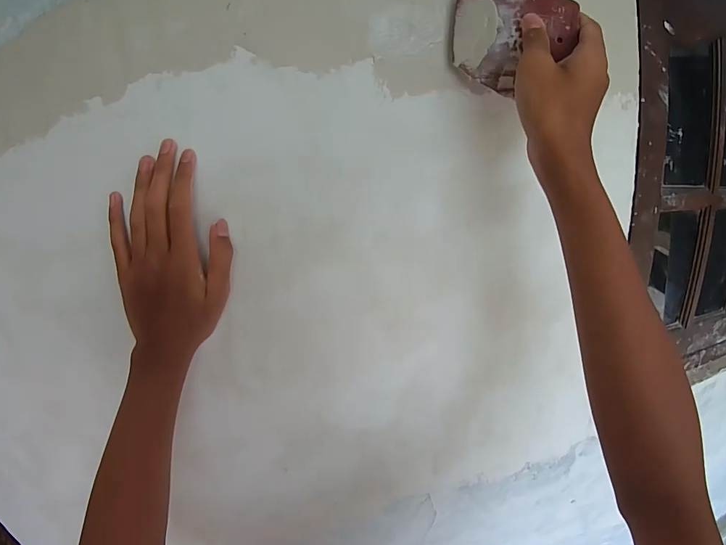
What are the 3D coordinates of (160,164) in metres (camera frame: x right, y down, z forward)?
(-0.157, -0.087, 0.314)

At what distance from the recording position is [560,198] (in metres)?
0.28

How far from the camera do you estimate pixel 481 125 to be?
366 mm

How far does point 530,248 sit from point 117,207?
14.92 inches

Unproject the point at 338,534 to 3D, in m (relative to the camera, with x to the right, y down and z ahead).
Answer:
(-0.038, 0.356, 0.535)

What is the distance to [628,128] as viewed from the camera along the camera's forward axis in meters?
0.39

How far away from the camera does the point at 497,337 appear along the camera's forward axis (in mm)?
452

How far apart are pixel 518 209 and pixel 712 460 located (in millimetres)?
928

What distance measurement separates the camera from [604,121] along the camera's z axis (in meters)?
0.39

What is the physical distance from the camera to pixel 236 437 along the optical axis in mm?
428

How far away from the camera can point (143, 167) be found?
31.6 centimetres

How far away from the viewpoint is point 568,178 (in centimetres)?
26.5

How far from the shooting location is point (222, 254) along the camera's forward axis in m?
0.35

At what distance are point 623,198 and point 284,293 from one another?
36.6 centimetres

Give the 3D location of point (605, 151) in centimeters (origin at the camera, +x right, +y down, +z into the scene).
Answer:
(24.5, -13.1, 39.9)
